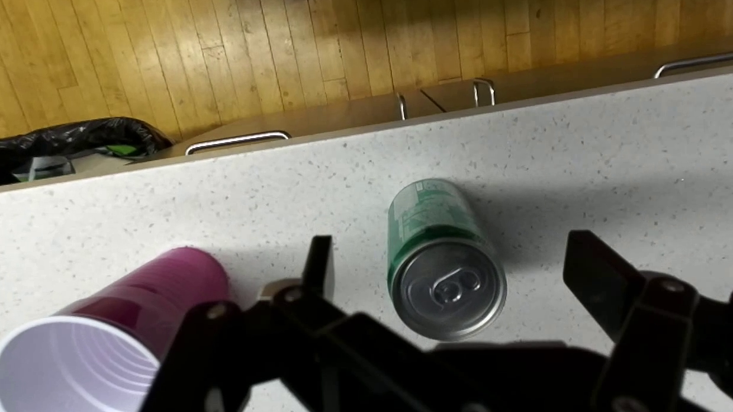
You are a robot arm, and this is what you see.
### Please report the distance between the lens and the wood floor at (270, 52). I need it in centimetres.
roughly 113.2 centimetres

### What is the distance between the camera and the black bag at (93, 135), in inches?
roughly 27.1 inches

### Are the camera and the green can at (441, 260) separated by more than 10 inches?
nope

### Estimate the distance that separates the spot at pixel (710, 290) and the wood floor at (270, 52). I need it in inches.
roughly 41.9 inches

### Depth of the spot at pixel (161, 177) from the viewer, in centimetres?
roughly 29.7 centimetres

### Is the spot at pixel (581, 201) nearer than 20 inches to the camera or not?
yep

